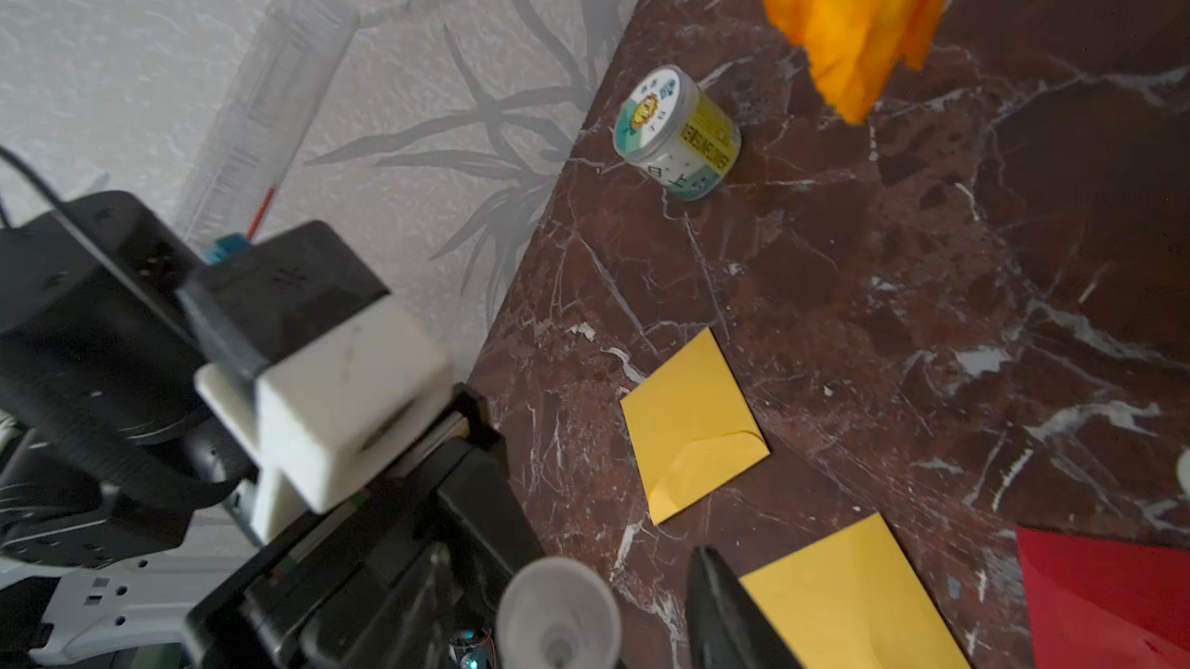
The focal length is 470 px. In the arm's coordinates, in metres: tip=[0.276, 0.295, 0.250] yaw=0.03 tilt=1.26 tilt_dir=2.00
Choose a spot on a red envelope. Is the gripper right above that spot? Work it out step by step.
Red envelope: pixel (1116, 607)
Where the gripper would land: (573, 564)
Offset right in the picture ≈ 0.051 m
Offset up in the picture ≈ 0.000 m
Picture right, in the arm's axes = (cos(yaw), sin(yaw)) = (cos(0.03), sin(0.03)) = (1.000, 0.030)
Picture up, in the arm's axes = (-sin(yaw), cos(yaw)) = (-0.030, 1.000)
Move = offset right * picture right + offset up * picture up = 0.051 * (1.000, 0.030) + 0.000 * (-0.030, 1.000) = (0.051, 0.002) m
Target = tip + move = (0.276, 0.295) + (0.051, 0.002) = (0.327, 0.297) m
Length of the move = sqrt(0.051^2 + 0.002^2) = 0.051 m
Lined up (within 0.02 m)? 0.051 >= 0.02, so no
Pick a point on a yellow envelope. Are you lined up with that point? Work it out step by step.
Yellow envelope: pixel (694, 430)
Where the gripper would land: (573, 564)
Offset right in the picture ≈ -0.133 m (as if seen from straight overhead; perspective puts the point's pixel right of the landing spot)
Offset up in the picture ≈ 0.117 m
Picture right, in the arm's axes = (cos(yaw), sin(yaw)) = (cos(0.03), sin(0.03)) = (1.000, 0.030)
Picture up, in the arm's axes = (-sin(yaw), cos(yaw)) = (-0.030, 1.000)
Move = offset right * picture right + offset up * picture up = -0.133 * (1.000, 0.030) + 0.117 * (-0.030, 1.000) = (-0.137, 0.113) m
Target = tip + move = (0.276, 0.295) + (-0.137, 0.113) = (0.139, 0.408) m
Length of the move = sqrt((-0.137)^2 + 0.113^2) = 0.178 m
Lined up (within 0.02 m)? 0.178 >= 0.02, so no
